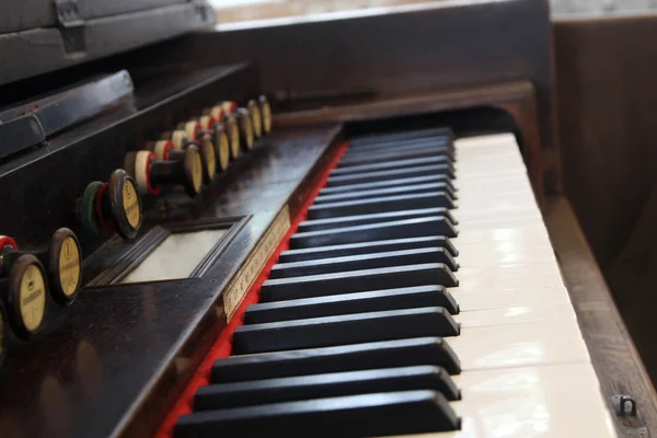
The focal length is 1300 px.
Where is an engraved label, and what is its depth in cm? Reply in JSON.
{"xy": [255, 263], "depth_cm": 59.0}
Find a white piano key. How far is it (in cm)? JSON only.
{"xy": [520, 345], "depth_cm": 50.4}
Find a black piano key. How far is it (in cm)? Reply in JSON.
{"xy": [325, 388], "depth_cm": 47.6}
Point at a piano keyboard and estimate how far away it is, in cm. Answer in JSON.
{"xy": [411, 310], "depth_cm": 52.2}
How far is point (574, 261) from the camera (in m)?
0.835
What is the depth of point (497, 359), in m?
0.494
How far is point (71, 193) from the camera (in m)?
0.584
